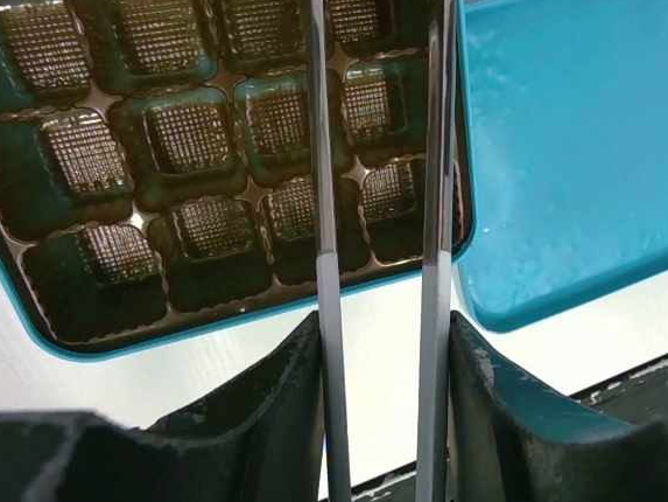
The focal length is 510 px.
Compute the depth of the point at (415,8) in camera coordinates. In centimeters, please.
Looking through the camera, the point at (415,8) is about 20.0 centimeters away.

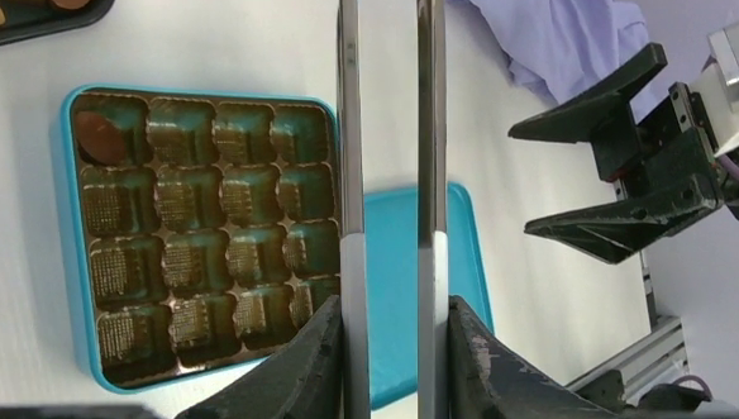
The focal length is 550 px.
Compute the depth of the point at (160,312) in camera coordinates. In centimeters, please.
Looking through the camera, the point at (160,312) is about 35.8 centimeters away.

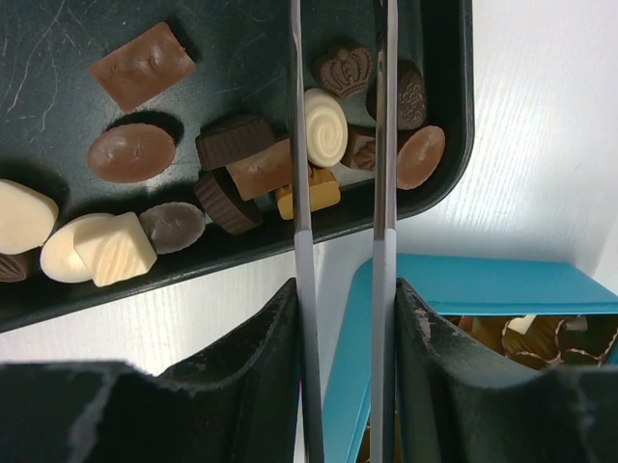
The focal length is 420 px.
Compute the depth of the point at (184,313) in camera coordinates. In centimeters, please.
Looking through the camera, the point at (184,313) is about 24.6 centimeters away.

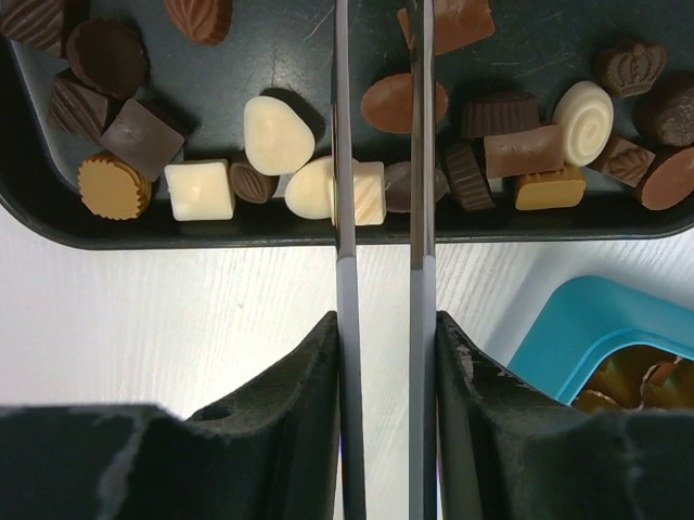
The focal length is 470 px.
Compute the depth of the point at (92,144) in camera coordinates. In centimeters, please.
Looking through the camera, the point at (92,144) is about 23.1 centimeters away.

